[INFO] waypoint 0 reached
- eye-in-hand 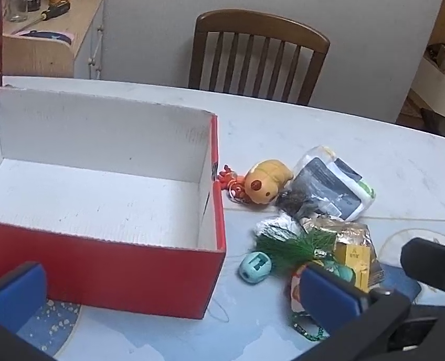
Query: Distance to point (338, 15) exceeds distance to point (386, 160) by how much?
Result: It's 50.8cm deeper.
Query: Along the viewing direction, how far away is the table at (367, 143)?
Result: Maybe 57.7cm.
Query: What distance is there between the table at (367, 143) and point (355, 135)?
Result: They're about 2.6cm apart.
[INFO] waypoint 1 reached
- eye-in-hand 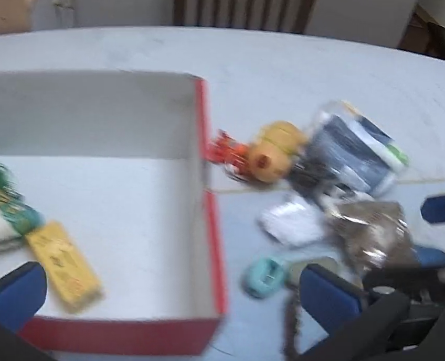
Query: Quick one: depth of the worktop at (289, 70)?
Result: I'd say 48.1cm.
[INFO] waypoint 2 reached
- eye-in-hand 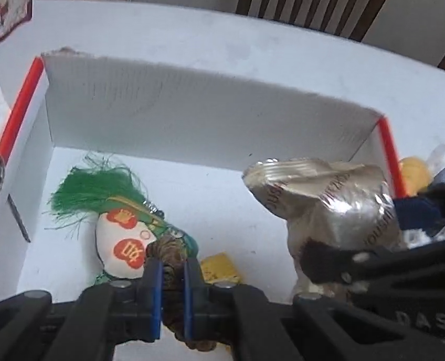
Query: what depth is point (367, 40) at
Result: It's about 113.1cm away.
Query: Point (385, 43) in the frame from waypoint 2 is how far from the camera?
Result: I'd say 114.4cm.
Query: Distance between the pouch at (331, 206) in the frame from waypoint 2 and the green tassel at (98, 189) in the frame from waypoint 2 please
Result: I get 19.4cm.
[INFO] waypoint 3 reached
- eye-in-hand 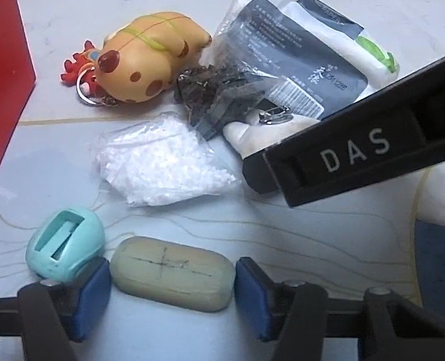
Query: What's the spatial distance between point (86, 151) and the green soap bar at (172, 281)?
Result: Somewhere around 9.2cm.
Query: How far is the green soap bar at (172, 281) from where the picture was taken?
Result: Roughly 14.5cm.
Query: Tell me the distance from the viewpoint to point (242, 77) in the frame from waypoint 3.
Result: 20.6cm from the camera.
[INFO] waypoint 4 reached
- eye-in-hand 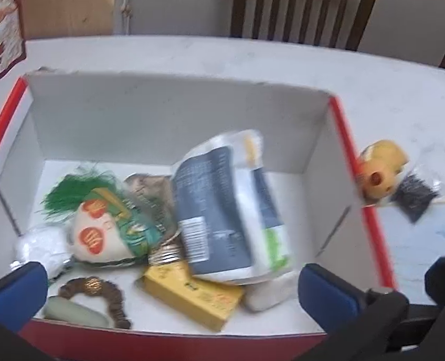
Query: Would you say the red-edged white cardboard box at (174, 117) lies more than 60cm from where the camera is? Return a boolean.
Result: False
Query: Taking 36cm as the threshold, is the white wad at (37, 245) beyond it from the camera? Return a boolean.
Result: False
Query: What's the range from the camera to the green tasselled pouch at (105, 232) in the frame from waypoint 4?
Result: Its depth is about 27.3cm.
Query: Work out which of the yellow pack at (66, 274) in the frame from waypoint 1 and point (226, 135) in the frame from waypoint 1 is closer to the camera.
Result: The yellow pack at (66, 274) in the frame from waypoint 1, it seems.
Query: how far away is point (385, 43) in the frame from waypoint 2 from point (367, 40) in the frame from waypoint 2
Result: ~7.4cm
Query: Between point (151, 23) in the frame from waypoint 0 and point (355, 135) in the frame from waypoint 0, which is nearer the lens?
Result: Point (355, 135) in the frame from waypoint 0.
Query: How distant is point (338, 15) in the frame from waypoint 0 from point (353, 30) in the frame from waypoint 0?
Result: Best guess: 6.7cm.
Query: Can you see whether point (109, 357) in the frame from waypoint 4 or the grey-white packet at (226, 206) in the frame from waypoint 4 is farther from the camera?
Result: That's the grey-white packet at (226, 206) in the frame from waypoint 4.
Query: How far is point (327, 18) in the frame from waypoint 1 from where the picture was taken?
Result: Looks like 112.2cm.
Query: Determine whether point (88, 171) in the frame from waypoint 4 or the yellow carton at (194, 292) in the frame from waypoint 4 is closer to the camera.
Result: The yellow carton at (194, 292) in the frame from waypoint 4 is nearer the lens.
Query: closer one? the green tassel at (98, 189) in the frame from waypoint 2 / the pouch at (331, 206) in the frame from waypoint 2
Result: The pouch, it seems.
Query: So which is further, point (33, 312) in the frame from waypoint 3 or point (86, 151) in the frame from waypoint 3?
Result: It would be point (86, 151) in the frame from waypoint 3.
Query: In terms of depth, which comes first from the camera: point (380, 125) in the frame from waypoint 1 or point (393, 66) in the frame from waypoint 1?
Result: I'd say point (380, 125) in the frame from waypoint 1.
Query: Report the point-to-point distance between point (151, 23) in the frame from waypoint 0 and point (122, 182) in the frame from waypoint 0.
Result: About 84.9cm.
